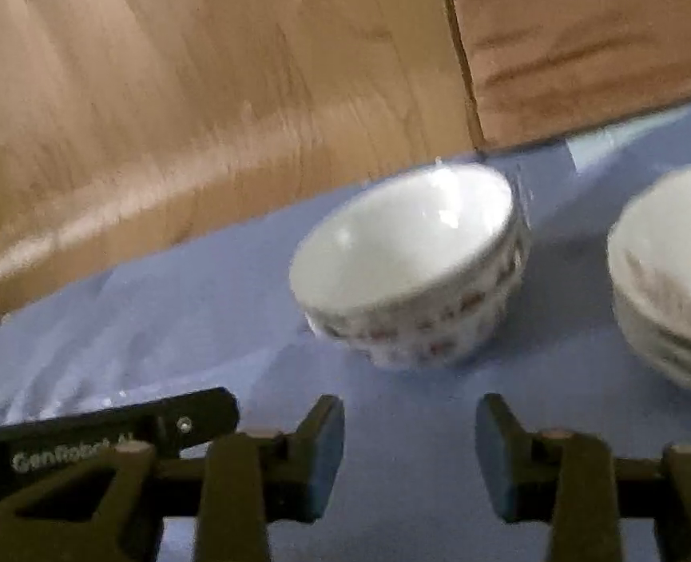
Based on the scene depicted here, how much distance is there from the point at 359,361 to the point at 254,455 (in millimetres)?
176

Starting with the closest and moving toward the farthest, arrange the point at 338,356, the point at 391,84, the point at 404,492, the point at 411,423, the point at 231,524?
the point at 231,524 → the point at 404,492 → the point at 411,423 → the point at 338,356 → the point at 391,84

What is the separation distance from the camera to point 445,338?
0.208 m

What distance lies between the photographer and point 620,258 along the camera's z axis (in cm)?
18.9

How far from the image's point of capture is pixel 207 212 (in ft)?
1.915

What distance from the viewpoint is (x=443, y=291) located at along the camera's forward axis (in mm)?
193

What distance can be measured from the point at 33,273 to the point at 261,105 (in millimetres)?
369

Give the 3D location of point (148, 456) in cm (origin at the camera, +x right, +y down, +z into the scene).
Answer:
(-3.1, 2.8, 8.8)

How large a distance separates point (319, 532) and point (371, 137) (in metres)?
0.401

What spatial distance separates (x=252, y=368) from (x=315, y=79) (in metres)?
0.323

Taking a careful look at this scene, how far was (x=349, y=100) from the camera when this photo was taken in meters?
0.527

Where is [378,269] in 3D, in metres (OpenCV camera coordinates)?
(0.014, -0.005, 0.263)

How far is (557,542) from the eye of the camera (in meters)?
0.063

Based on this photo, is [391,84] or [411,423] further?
[391,84]

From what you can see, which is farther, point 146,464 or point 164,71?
point 164,71

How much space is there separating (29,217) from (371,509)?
0.635 m

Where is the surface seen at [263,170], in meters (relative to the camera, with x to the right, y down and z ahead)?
(-0.080, -0.105, 0.564)

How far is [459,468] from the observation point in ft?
0.622

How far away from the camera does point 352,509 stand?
0.637 ft

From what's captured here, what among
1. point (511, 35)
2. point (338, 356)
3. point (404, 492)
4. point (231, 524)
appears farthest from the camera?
point (511, 35)

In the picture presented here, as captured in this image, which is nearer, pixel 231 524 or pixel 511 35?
pixel 231 524

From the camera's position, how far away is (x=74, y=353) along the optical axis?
42.9 cm

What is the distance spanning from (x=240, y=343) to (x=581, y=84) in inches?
13.33
